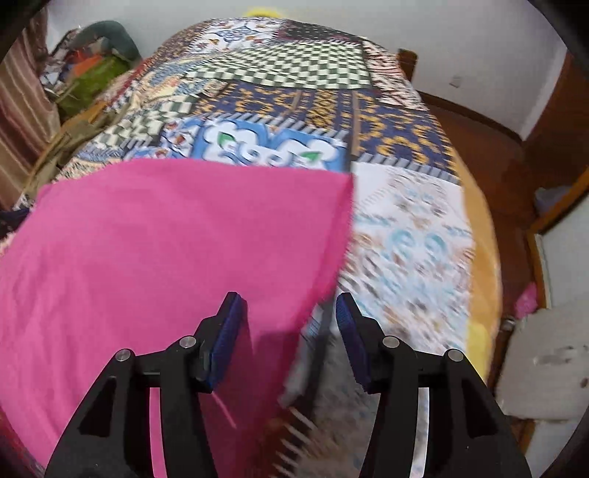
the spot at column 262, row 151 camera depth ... 17.7 centimetres
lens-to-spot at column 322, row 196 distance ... 14.3 centimetres
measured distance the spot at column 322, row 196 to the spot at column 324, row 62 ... 28.3 centimetres
